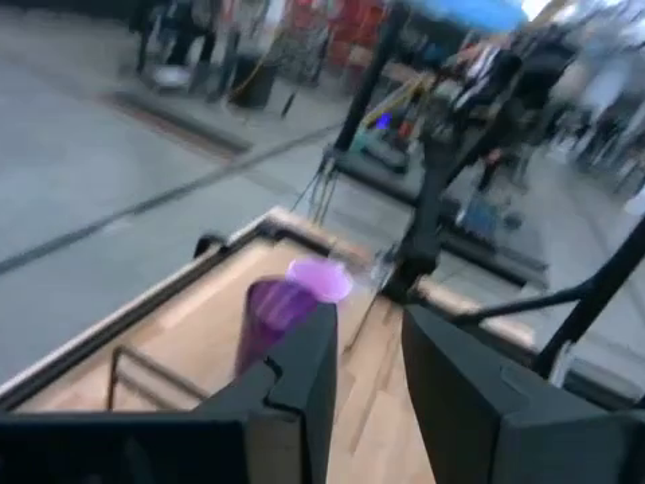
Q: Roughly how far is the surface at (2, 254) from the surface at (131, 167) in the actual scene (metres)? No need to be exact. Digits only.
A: 1.15
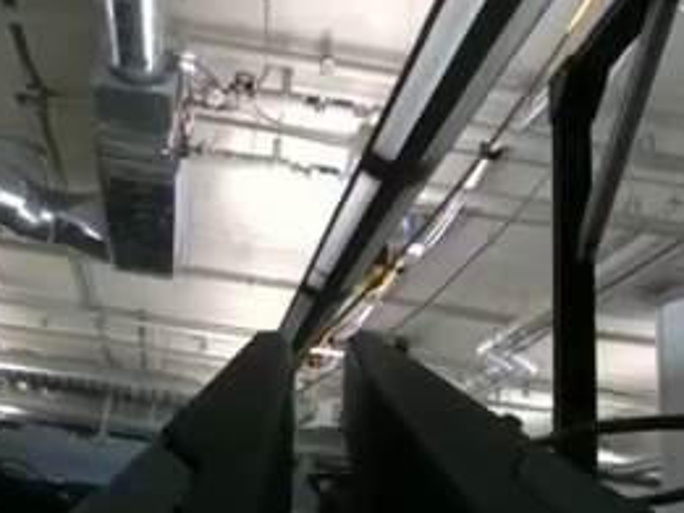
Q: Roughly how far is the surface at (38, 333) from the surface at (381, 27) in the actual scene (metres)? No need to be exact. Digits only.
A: 3.84
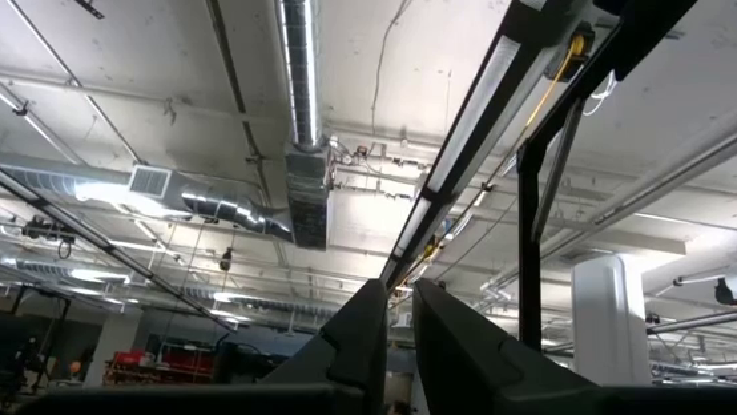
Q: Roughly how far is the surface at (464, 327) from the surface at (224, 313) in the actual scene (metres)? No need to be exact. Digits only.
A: 6.19
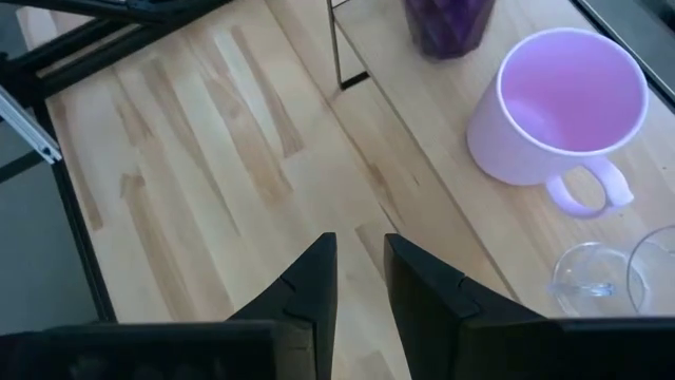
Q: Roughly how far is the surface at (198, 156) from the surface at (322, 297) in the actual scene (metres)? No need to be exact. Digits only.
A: 0.46
